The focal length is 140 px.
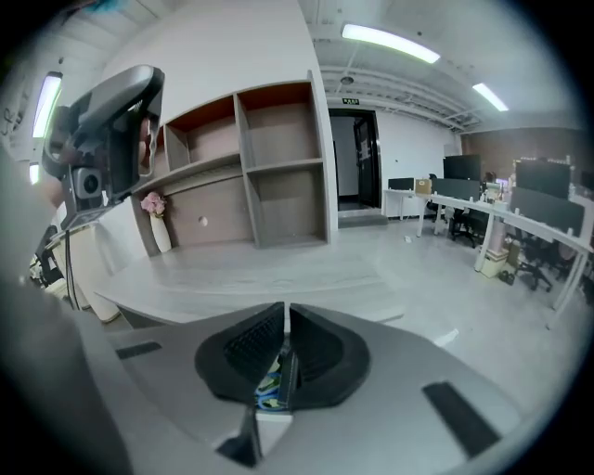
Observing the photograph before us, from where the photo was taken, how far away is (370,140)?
262.0 cm

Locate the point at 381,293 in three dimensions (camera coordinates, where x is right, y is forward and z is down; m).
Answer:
(0.163, 0.218, 0.104)

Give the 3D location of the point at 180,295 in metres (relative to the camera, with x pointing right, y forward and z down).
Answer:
(-0.261, 0.261, 0.138)

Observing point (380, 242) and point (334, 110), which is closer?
point (380, 242)

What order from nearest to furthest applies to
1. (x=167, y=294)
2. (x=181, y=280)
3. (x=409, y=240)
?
(x=167, y=294)
(x=181, y=280)
(x=409, y=240)

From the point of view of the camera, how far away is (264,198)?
54.0cm

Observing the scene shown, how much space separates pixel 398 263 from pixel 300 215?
147.0 centimetres

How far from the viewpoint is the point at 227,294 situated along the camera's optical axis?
265mm

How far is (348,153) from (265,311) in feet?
13.746

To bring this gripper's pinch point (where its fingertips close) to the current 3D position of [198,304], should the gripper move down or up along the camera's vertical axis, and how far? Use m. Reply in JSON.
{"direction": "down", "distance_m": 0.085}

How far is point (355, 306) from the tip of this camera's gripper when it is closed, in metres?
0.160

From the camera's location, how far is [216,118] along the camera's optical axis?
1.393ft

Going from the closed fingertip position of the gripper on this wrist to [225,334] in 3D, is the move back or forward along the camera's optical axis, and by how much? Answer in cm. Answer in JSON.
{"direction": "back", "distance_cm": 5.0}

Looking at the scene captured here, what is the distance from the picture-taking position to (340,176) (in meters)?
3.498

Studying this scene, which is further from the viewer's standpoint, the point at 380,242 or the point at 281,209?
the point at 380,242

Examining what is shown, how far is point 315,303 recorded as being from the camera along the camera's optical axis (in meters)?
0.223

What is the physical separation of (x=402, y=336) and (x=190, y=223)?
77.3 cm

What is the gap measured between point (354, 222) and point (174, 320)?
3.105m

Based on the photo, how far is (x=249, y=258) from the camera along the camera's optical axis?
1.383 feet

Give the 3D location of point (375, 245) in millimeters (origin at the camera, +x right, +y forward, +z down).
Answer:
(1219, 1867, 128)

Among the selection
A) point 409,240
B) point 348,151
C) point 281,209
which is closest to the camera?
point 281,209

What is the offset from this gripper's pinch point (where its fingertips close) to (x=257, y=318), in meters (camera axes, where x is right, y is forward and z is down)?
(-0.015, -0.027, -0.001)

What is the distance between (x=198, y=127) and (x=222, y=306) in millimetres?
701

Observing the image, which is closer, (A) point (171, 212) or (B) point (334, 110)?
(A) point (171, 212)

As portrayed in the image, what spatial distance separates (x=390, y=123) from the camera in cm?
227.9

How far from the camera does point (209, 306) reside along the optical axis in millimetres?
231

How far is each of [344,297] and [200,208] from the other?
0.656 m
